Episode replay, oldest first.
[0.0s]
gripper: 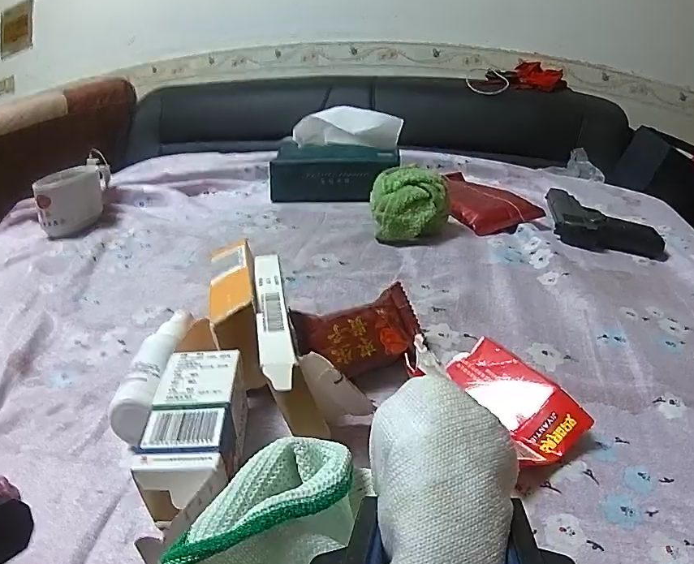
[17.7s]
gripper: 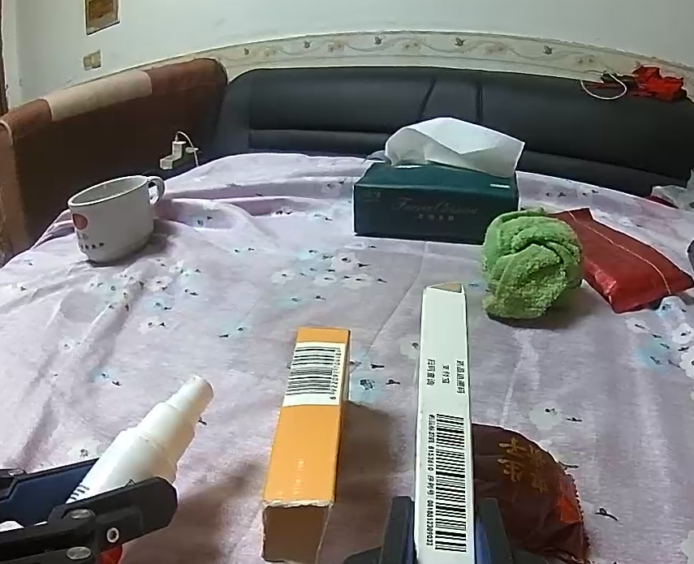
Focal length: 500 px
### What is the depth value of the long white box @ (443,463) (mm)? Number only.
112

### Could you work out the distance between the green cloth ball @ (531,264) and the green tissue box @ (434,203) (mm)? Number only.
144

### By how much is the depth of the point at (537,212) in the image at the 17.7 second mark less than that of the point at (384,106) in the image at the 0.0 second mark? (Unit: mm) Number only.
1197

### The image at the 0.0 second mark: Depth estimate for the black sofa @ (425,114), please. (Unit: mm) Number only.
1508

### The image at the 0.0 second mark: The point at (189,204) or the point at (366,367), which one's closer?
point at (366,367)

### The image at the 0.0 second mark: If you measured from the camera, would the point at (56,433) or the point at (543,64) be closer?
point at (56,433)

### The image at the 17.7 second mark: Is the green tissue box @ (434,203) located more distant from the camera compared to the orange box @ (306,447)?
Yes.

